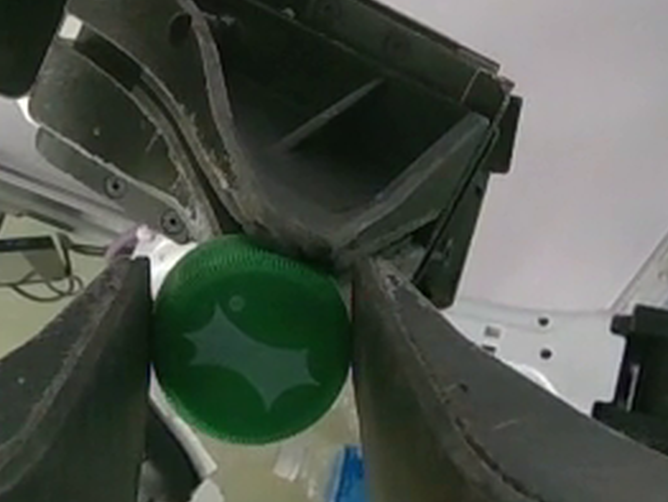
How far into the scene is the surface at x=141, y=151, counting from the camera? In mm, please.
216
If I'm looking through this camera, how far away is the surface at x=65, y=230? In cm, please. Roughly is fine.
85
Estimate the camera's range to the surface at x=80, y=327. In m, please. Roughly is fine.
0.11
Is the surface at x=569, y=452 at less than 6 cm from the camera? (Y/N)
N
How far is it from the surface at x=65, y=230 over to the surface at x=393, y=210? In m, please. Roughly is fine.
0.73
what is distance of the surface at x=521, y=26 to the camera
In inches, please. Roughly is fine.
30
